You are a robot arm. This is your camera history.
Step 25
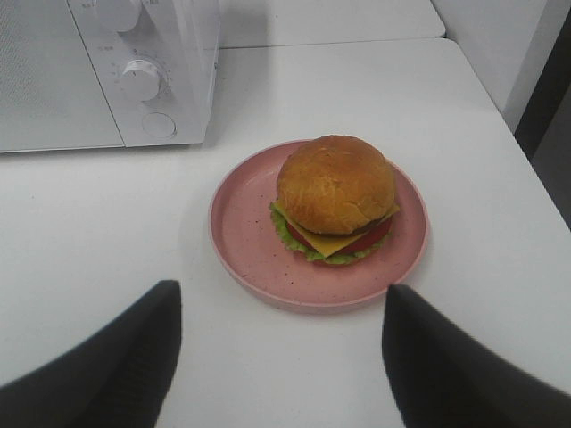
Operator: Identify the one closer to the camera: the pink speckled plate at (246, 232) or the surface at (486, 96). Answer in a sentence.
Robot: That would be the pink speckled plate at (246, 232).
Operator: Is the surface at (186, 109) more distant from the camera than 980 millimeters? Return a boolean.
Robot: false
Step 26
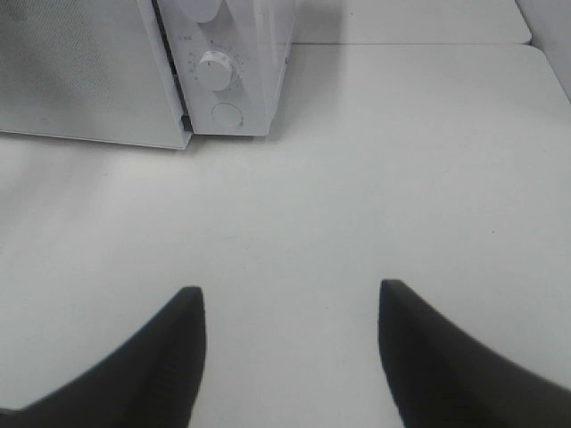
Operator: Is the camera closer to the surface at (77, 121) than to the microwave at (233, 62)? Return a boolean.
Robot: false
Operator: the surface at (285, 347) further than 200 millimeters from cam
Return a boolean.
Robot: true
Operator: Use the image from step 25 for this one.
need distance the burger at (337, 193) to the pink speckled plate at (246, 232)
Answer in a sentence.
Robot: The distance is about 123 millimeters.
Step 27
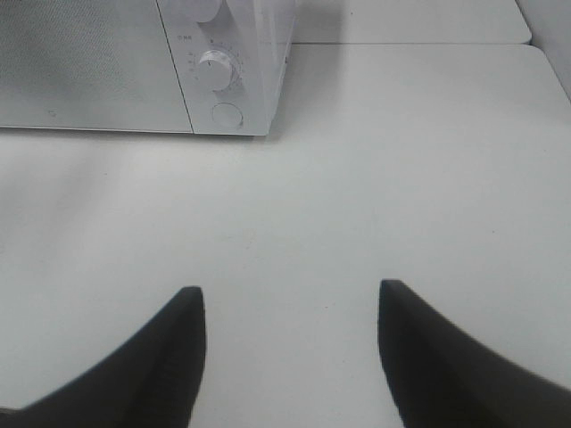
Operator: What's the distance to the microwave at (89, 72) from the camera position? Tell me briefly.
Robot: Looks like 474 millimeters.
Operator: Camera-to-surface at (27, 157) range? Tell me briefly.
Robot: 531 millimeters from the camera.
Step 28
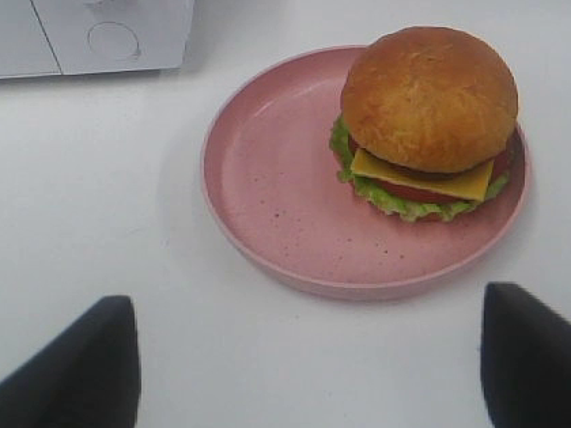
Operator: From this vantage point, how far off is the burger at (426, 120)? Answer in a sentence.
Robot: The burger at (426, 120) sits about 372 millimeters away.
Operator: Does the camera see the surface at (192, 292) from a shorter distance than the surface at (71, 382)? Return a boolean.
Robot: false
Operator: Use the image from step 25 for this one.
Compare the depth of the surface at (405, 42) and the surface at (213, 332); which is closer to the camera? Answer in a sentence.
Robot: That would be the surface at (213, 332).
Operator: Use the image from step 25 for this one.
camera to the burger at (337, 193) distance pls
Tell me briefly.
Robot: About 346 millimeters from the camera.
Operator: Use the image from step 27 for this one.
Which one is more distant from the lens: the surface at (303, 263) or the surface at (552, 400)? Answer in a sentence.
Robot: The surface at (303, 263) sits farther back.
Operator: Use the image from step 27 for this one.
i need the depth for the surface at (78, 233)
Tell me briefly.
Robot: 451 millimeters, roughly.
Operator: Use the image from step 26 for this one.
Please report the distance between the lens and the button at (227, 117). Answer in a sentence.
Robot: I'd say 499 millimeters.
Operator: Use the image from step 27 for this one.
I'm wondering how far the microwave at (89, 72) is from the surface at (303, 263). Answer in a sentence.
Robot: I get 301 millimeters.
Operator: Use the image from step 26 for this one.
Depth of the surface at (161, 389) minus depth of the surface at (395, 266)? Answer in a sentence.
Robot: My estimate is -330 millimeters.
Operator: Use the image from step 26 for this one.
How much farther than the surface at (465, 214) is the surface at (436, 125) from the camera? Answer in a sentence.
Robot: That's about 94 millimeters.
